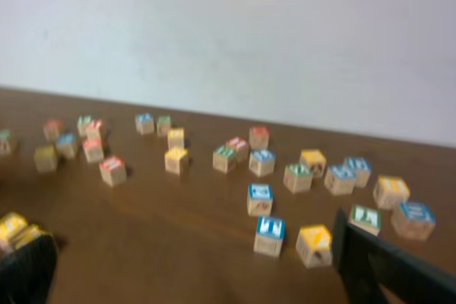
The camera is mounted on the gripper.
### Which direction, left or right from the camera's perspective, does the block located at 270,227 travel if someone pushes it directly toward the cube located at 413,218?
right

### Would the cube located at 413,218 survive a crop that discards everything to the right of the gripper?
no

